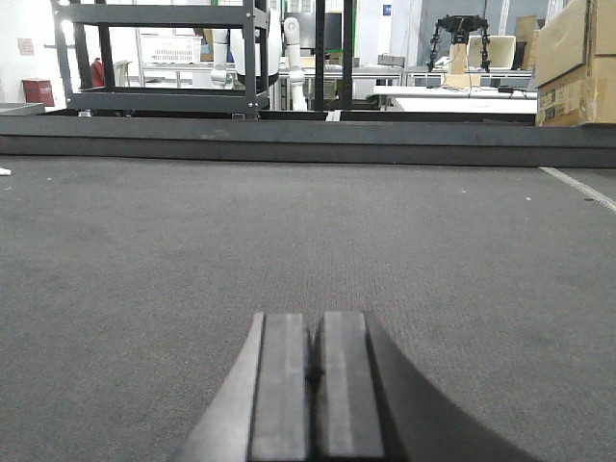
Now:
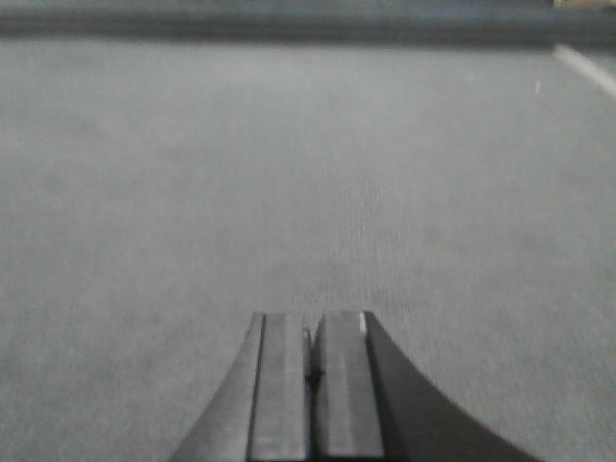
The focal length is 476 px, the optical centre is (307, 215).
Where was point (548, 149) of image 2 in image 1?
[546, 252]
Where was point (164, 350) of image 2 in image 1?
[153, 449]
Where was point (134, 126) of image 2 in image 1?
[140, 232]
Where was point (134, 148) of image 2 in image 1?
[138, 251]
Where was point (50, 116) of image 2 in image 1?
[59, 224]
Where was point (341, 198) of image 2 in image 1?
[343, 296]
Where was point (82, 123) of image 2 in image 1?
[90, 230]
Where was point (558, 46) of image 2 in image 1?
[545, 169]
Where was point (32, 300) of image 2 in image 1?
[18, 396]
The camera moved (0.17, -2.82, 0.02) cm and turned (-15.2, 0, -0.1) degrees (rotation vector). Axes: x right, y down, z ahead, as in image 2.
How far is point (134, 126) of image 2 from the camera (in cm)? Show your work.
In image 1: (140, 232)
Lens distortion: small
With the camera's turn undone = (140, 232) rotated by (15.2, 0, 0.1) degrees = (136, 103)
Shift in y = 103 - 126 = -23 px
Pixels from centre = 103 - 215 = -112 px
Depth = (focal length × move down - pixels from centre × move ahead) / shift = (476 × (-2.82) - (-112) × 0.02) / (-23) = (-1342.32 - (-2.24)) / (-23) = -1340.08 / (-23) = 58.3 cm
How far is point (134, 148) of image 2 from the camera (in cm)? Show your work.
In image 1: (138, 251)
Lens distortion: small
With the camera's turn undone = (138, 251) rotated by (15.2, 0, 0.1) degrees = (135, 123)
Shift in y = 123 - 148 = -25 px
Pixels from centre = 123 - 215 = -92 px
Depth = (focal length × move down - pixels from centre × move ahead) / shift = (476 × (-2.82) - (-92) × 0.02) / (-25) = (-1342.32 - (-1.84)) / (-25) = -1340.48 / (-25) = 53.6 cm
